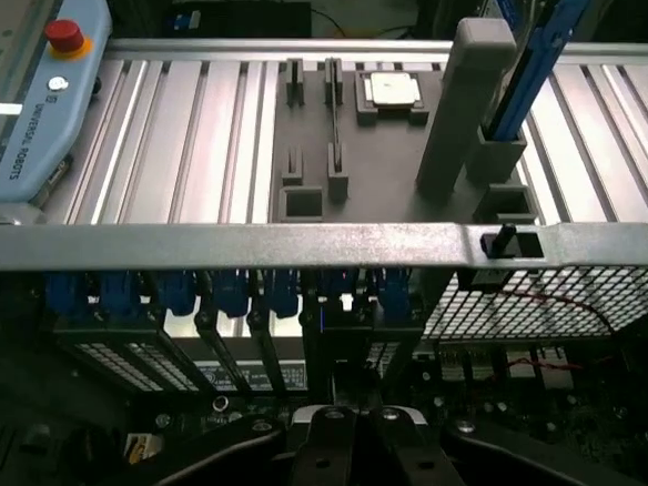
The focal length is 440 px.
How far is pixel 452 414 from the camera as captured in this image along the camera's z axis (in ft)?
0.822

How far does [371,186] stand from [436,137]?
0.074 m

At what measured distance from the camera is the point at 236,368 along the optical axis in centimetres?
21.8

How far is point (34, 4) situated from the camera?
1.477 ft

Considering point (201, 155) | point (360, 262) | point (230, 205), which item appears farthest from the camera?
point (201, 155)

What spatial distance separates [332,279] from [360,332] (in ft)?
0.080

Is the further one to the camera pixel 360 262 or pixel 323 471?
pixel 360 262

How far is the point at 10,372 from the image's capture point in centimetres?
15.7

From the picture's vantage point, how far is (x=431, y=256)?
13.7cm

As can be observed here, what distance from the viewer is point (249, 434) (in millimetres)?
97

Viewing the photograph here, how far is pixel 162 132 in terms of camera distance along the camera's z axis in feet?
1.321

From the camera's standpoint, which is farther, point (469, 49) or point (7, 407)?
point (469, 49)

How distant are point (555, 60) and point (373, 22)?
1.531 meters

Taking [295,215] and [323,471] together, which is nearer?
[323,471]

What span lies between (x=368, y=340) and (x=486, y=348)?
107 millimetres

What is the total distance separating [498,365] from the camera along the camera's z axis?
0.252 m

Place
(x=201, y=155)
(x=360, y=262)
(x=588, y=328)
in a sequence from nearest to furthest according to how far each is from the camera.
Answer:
(x=360, y=262) < (x=588, y=328) < (x=201, y=155)

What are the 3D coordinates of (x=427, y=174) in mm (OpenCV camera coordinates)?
(82, -54, 343)

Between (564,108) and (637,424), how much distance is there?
304mm

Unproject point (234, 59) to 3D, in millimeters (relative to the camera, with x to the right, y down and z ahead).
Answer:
(-93, -192, 457)

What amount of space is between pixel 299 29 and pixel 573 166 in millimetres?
1039

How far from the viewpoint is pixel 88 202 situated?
0.362m

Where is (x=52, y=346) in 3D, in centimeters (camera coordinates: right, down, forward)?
(-11.1, 4.2, 17.9)
